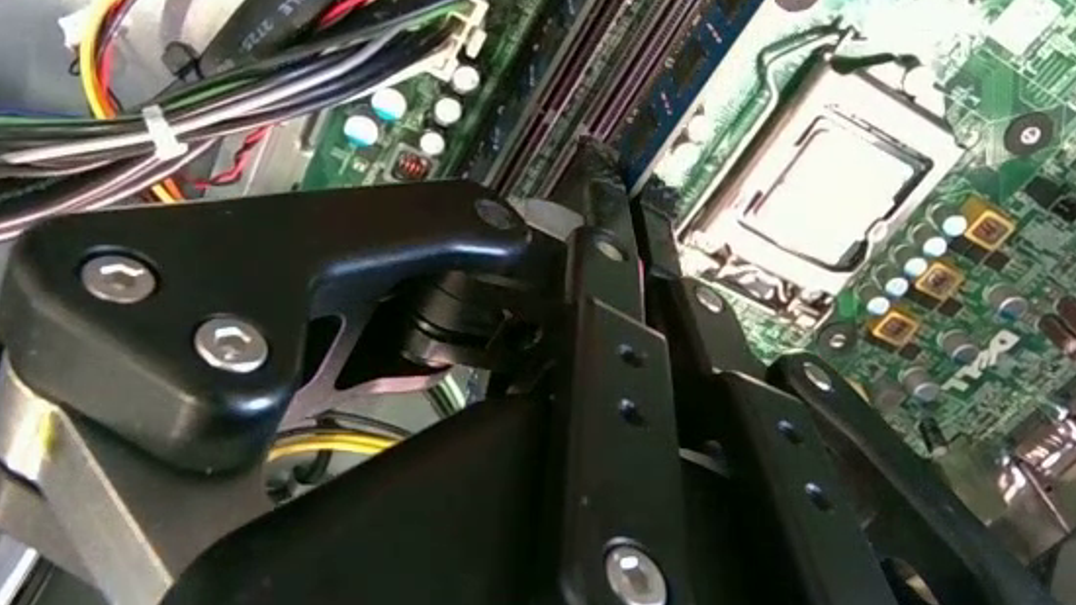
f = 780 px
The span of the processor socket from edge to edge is six centimetres.
